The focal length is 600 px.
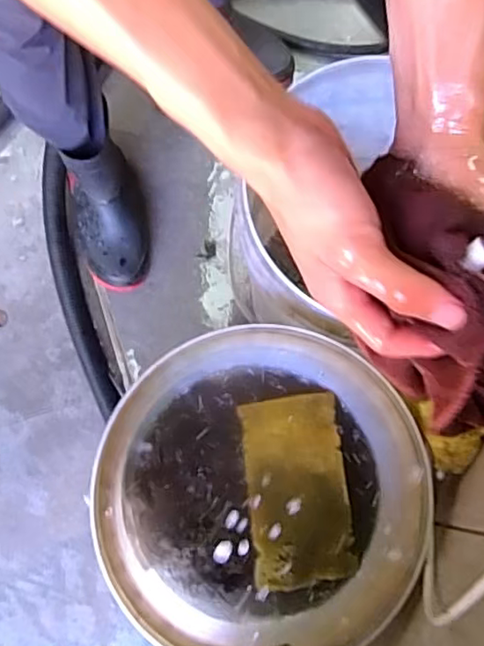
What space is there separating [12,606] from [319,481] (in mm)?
586

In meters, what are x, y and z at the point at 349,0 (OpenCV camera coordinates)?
(0.200, -0.598, 1.124)

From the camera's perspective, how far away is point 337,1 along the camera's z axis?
1.129 metres

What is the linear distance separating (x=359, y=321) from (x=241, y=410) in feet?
1.267

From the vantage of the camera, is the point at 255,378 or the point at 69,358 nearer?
the point at 255,378

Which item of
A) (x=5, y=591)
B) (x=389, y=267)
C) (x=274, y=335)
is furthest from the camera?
(x=5, y=591)

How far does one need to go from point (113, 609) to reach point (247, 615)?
0.391 m

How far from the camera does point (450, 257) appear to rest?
27.6 centimetres

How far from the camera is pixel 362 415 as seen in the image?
653 millimetres

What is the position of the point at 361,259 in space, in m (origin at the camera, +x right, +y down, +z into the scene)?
(0.053, -0.028, 0.268)

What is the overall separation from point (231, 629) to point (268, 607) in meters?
0.044

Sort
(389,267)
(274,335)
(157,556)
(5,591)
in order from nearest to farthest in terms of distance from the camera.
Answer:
(389,267), (274,335), (157,556), (5,591)

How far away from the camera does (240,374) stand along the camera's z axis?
0.696m

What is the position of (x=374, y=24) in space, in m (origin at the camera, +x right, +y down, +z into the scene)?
(0.239, -0.538, 1.091)

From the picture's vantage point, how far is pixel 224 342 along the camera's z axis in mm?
604

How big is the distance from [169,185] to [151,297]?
19.6cm

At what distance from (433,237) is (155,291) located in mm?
734

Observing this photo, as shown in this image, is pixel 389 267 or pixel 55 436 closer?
pixel 389 267

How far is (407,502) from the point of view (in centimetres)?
57.3

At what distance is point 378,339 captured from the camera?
322 millimetres

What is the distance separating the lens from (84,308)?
1.002 meters

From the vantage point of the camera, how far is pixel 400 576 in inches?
21.13

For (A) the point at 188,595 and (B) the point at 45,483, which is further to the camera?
(B) the point at 45,483
